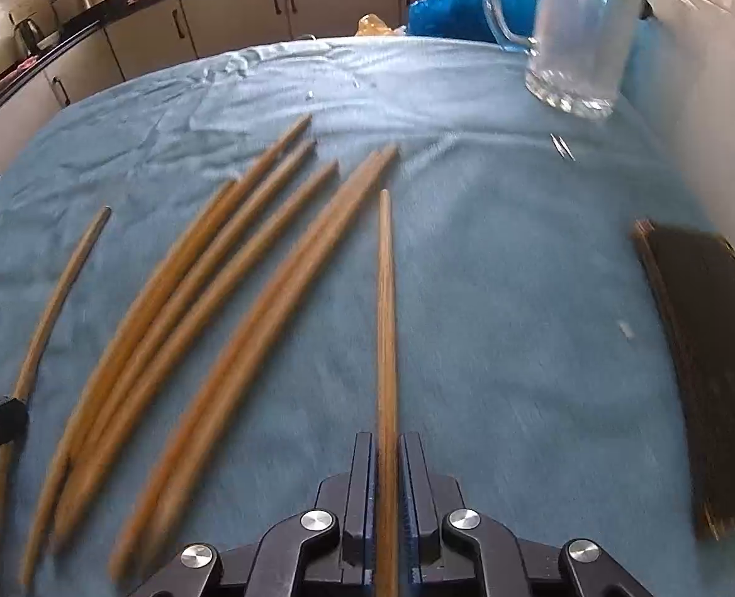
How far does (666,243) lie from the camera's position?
6.31 inches

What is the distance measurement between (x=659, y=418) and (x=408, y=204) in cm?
15.2

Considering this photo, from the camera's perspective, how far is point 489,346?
0.142 meters

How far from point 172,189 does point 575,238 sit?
0.755 ft

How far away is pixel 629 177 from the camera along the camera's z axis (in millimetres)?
203

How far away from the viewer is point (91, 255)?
188mm

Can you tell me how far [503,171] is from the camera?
0.202 metres

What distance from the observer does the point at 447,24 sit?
0.477 meters

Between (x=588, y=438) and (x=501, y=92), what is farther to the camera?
(x=501, y=92)

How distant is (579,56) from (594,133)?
0.211ft

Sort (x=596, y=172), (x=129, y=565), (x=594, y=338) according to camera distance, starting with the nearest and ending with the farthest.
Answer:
(x=129, y=565)
(x=594, y=338)
(x=596, y=172)

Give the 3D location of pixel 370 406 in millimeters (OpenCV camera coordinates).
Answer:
(1, 38, 132)

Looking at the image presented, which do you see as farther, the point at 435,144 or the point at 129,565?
the point at 435,144

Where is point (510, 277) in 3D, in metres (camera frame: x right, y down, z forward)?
(0.062, -0.010, 0.160)

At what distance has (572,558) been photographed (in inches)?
2.22

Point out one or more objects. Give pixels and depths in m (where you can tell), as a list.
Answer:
- glass mug (576,29)
- blue towel (513,286): 0.157 m
- loose chopsticks (202,304): 0.156 m
- dark flat case (721,363)

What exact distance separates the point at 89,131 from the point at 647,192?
48.6cm

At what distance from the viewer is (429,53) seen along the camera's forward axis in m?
0.310
